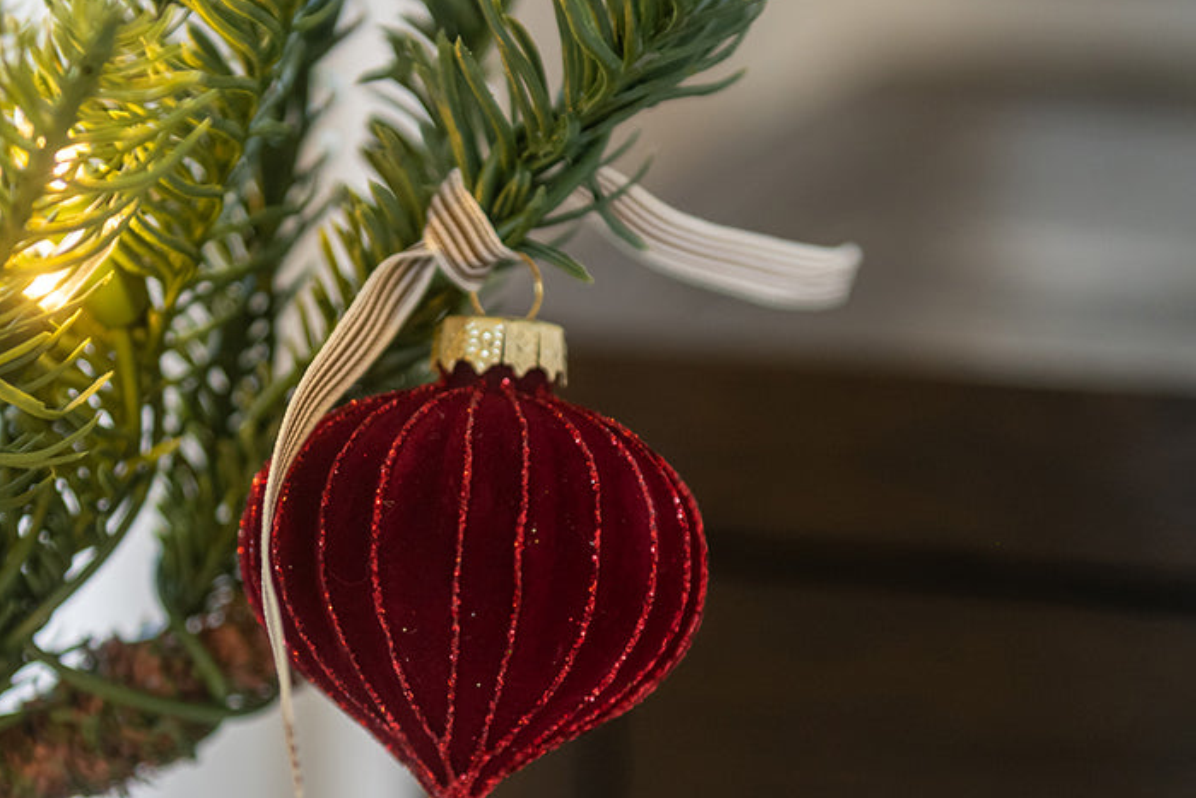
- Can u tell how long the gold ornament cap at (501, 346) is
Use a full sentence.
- Tip to tip, the gold ornament cap at (501, 346) measures about 22 mm.
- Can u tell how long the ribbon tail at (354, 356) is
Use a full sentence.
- Tip to tip, the ribbon tail at (354, 356) measures about 105 mm.
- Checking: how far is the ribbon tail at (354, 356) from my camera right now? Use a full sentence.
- From the look of it, the ribbon tail at (354, 356) is 438 mm from the camera.
